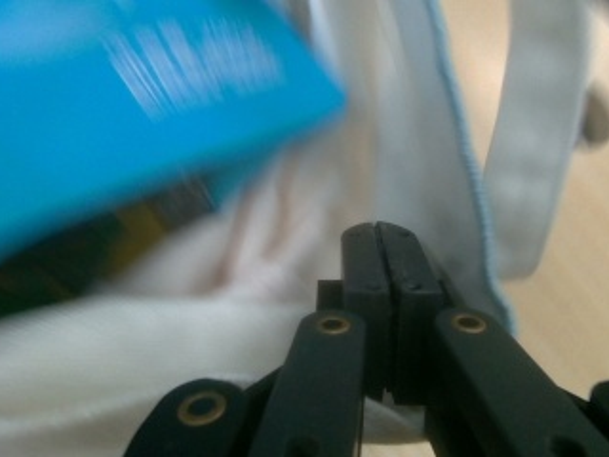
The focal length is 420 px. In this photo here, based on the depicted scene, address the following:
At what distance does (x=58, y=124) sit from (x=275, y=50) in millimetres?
56

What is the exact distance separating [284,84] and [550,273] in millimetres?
162

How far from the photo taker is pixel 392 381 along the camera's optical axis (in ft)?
0.25

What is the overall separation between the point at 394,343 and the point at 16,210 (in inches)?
2.95

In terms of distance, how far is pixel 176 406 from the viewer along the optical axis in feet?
0.19

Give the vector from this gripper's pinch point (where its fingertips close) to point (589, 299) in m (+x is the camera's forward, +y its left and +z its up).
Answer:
(0.078, -0.121, -0.028)

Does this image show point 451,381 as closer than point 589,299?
Yes

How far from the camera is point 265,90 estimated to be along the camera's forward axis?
105 millimetres

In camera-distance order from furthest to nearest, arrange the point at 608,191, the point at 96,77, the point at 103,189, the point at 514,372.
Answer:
the point at 608,191 → the point at 96,77 → the point at 103,189 → the point at 514,372

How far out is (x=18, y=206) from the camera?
0.08m

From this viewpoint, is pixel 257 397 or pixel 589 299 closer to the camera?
pixel 257 397

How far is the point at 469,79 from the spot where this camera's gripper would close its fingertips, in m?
0.16

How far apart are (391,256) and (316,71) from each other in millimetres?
56

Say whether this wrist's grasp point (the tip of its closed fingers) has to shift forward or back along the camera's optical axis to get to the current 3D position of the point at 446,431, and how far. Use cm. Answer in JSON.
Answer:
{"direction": "back", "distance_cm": 4.5}

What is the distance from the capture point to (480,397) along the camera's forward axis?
0.172ft

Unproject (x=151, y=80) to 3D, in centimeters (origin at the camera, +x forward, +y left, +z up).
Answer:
(10.0, 3.6, 3.5)

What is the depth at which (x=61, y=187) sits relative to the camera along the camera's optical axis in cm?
8.4

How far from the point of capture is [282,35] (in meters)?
0.12

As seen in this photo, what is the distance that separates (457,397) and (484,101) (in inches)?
7.89

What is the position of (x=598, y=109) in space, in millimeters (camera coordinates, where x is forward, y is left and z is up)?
(229, -173, 70)

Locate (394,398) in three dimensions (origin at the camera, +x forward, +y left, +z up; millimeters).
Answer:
(77, -17, -32)

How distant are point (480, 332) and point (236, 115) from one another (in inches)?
2.80

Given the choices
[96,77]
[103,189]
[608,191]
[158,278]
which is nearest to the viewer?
[103,189]

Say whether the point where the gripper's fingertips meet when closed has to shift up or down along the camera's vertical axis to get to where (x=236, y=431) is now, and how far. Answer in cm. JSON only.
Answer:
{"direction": "down", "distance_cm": 1.9}

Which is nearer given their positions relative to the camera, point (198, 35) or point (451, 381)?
point (451, 381)

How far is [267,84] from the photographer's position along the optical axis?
106 mm

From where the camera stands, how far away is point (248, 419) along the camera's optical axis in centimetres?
5.7
